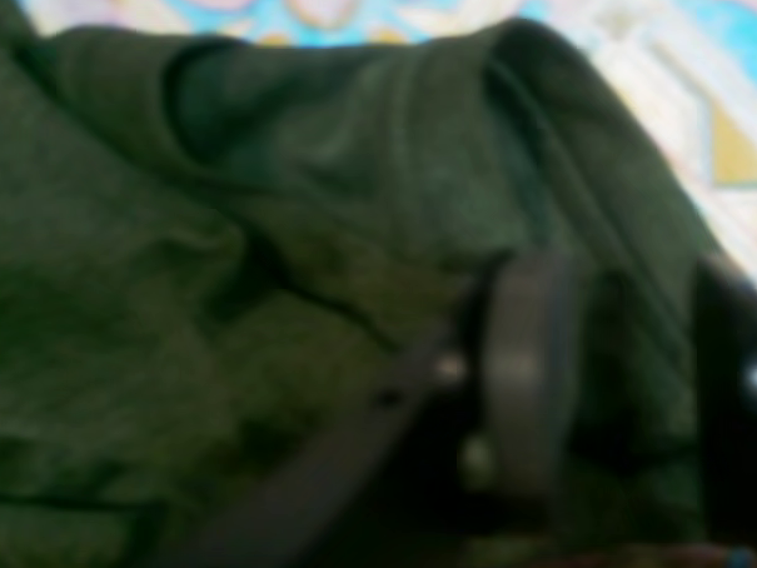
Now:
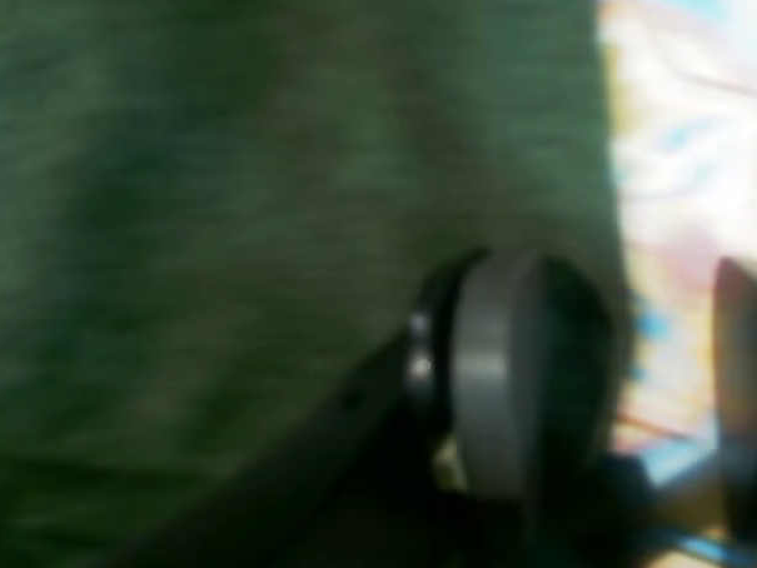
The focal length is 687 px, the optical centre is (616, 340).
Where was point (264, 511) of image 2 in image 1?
on the gripper
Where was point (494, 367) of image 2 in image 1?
moved
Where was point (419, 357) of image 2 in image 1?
on the gripper
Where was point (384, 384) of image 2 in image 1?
on the gripper
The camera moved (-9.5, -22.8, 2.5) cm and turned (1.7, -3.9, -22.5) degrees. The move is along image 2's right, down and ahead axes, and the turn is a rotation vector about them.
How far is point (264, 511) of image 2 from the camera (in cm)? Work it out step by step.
Same point in image 1: it moves with the camera, so can't triangulate
Depth by eye ~ 6.6 cm
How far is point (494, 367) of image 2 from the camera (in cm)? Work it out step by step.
Same point in image 1: it moved, so can't triangulate
Depth by eye ~ 8.5 cm
